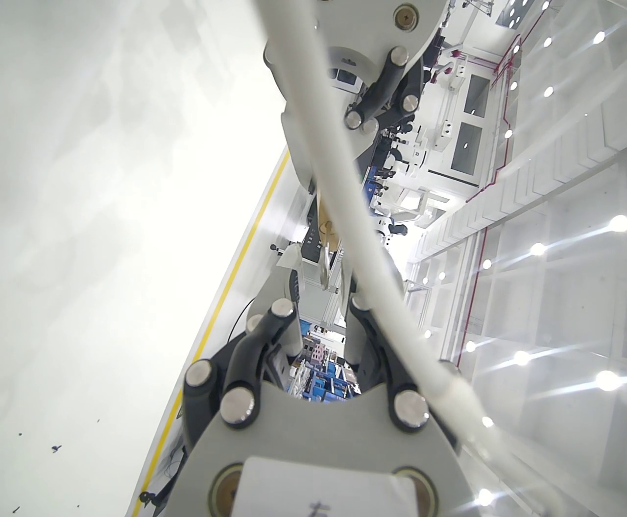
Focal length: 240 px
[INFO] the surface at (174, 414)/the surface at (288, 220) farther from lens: The surface at (288, 220)
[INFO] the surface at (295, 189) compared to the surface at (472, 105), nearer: The surface at (295, 189)
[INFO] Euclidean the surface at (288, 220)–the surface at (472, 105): 7.13 meters
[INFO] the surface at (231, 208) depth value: 0.42 meters
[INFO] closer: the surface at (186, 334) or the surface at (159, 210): The surface at (159, 210)
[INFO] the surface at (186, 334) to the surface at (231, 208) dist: 0.24 meters
